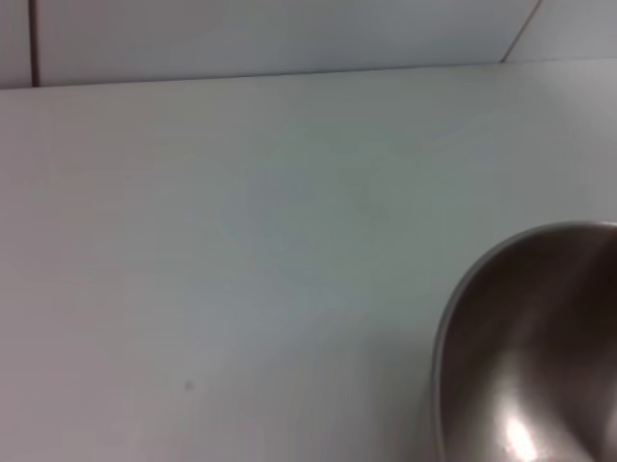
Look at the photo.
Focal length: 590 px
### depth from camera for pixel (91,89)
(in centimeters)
Approximately 35.8 centimeters.

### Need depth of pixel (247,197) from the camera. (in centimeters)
About 33.6 centimeters from the camera.

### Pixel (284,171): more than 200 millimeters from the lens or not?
yes

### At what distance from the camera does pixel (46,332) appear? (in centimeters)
The depth is 25.0 centimeters.

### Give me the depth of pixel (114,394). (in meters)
That's 0.241 meters.

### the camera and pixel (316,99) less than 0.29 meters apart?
no

